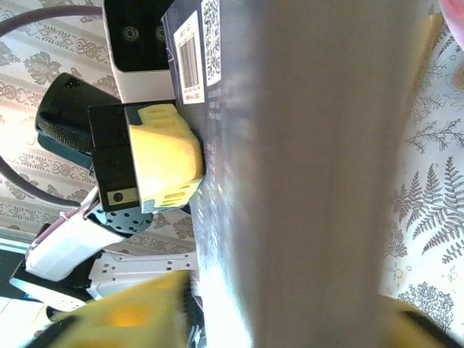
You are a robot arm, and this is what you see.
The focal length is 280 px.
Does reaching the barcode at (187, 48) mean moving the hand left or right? Left.
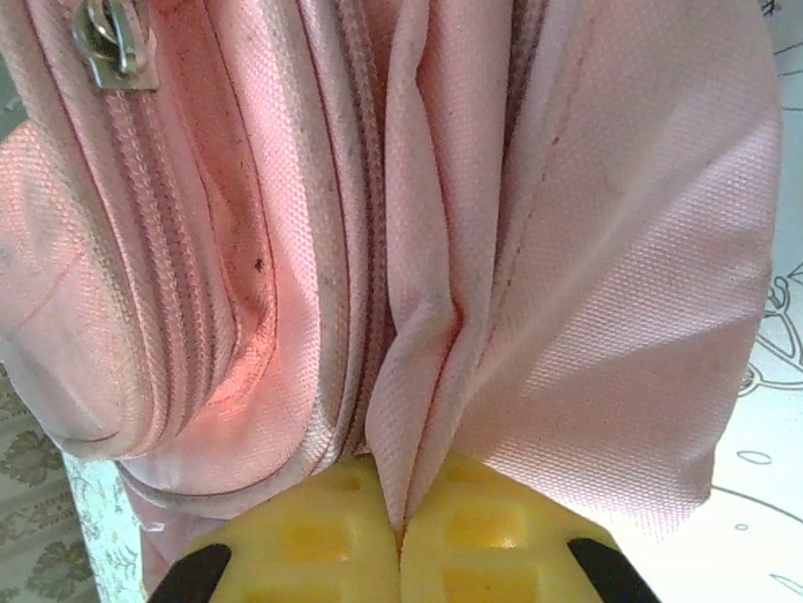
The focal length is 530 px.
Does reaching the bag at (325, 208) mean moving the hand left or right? Left.
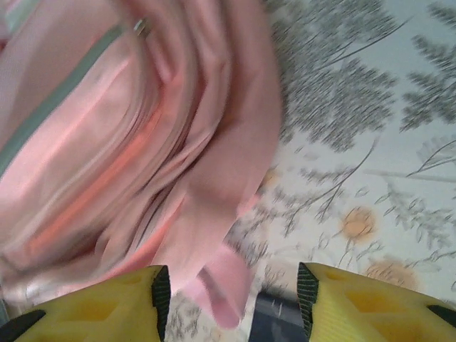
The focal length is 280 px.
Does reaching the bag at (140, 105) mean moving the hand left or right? Left.
